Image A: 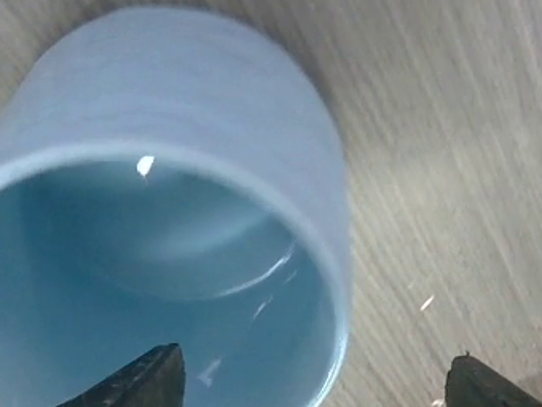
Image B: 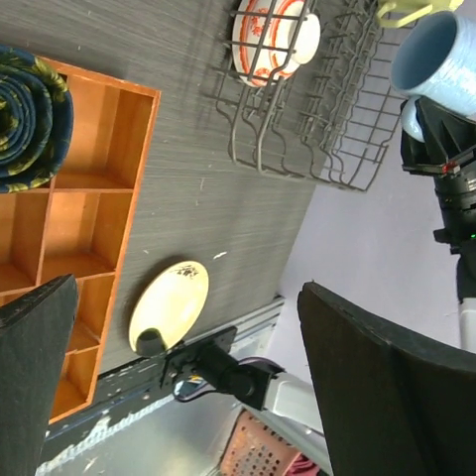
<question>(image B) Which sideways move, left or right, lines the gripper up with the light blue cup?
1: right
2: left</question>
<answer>1</answer>
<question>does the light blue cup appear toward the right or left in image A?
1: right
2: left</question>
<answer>2</answer>
